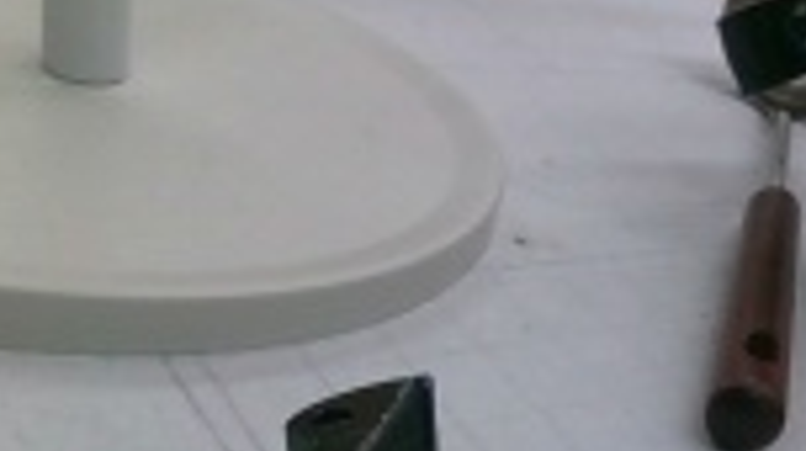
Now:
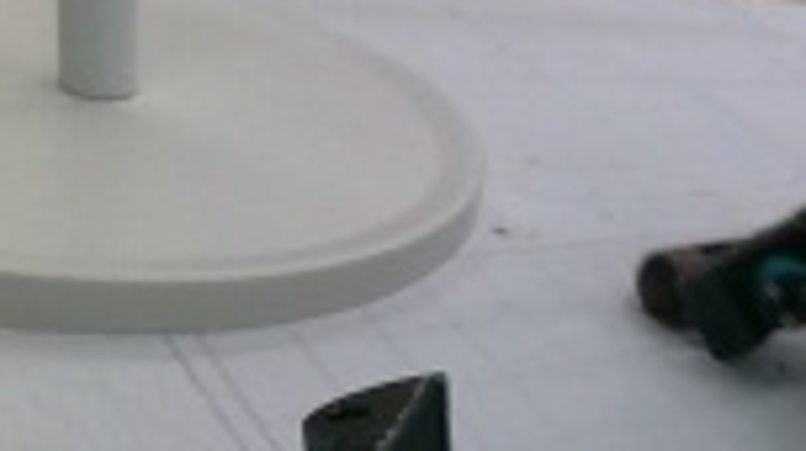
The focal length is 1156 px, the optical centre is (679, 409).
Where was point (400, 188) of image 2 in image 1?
[416, 192]
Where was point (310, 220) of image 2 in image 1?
[321, 227]
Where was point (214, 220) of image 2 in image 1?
[217, 226]
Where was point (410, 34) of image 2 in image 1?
[414, 19]
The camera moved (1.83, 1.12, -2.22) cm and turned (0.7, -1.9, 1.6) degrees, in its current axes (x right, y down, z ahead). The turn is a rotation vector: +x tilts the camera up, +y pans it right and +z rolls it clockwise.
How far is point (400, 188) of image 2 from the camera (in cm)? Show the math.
In image 1: (416, 192)
Lens distortion: small
With the camera's turn undone = (416, 192) rotated by (-0.7, 1.9, -1.6) degrees = (451, 215)
Parallax in x = 451 - 400 = 51 px
Pixels from centre = 451 - 679 = -228 px
Depth = (focal length * move right - pixels from centre * move ahead) / parallax = (1156 * 1.83 - (-228) * (-2.22)) / 51 = (2115.48 - 506.16) / 51 = 1609.32 / 51 = 31.6 cm
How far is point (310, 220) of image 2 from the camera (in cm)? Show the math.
In image 1: (321, 227)
Lens distortion: small
With the camera's turn undone = (321, 227) rotated by (-0.7, 1.9, -1.6) degrees = (359, 253)
Parallax in x = 359 - 310 = 49 px
Pixels from centre = 359 - 679 = -320 px
Depth = (focal length * move right - pixels from centre * move ahead) / parallax = (1156 * 1.83 - (-320) * (-2.22)) / 49 = (2115.48 - 710.4) / 49 = 1405.08 / 49 = 28.7 cm
